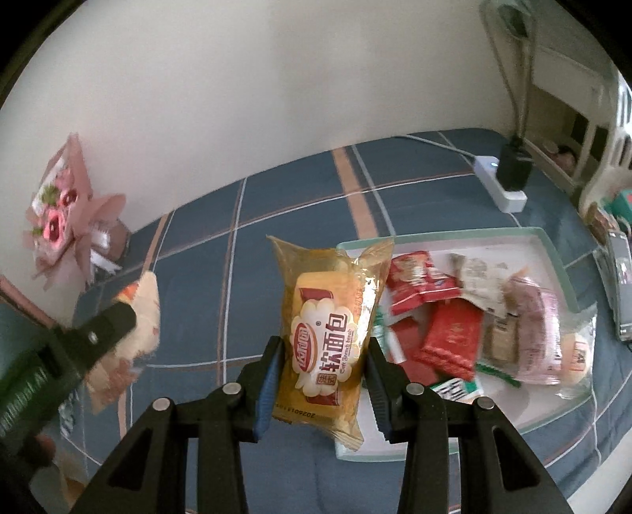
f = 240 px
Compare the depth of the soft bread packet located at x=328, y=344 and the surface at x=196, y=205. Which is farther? surface at x=196, y=205
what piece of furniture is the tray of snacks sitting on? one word table
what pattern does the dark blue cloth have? crossing lines, like a plaid
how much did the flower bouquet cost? can't tell from the photo
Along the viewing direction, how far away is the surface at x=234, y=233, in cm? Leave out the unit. 39.2
